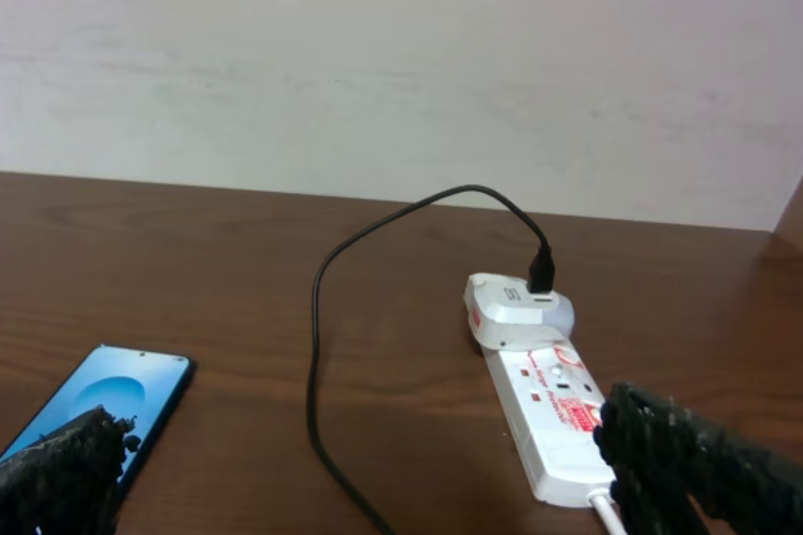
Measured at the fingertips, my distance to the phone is 10.4in.
